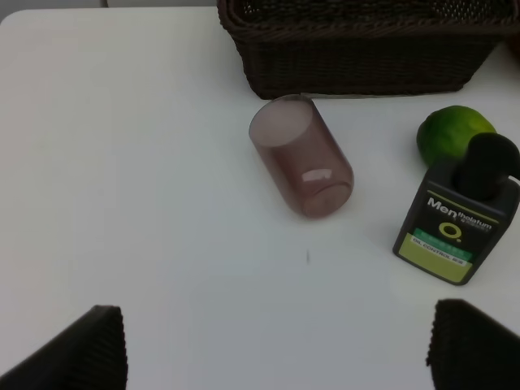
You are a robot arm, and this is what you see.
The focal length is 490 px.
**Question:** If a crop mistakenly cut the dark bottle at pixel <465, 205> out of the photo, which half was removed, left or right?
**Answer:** right

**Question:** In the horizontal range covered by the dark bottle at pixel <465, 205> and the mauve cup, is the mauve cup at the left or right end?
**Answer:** left

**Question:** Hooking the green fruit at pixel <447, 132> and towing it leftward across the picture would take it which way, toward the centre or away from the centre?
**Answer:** toward the centre

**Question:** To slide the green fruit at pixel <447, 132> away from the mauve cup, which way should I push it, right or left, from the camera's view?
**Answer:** right

